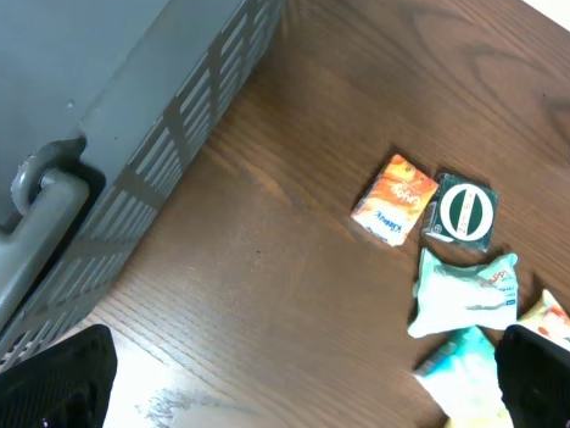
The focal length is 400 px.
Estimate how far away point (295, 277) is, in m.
0.376
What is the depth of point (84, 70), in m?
0.351
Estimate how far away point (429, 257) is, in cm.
36.8
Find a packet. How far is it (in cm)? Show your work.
Position in the image: (465, 295)
Edges: (414, 292), (517, 298)
Span in pixels = sqrt((517 - 414)^2 + (298 - 292)^2) = 103 px
True span ≈ 10.0 cm
Depth = focal length * true span / span in pixels = 400 * 10.0 / 103 = 38.8 cm
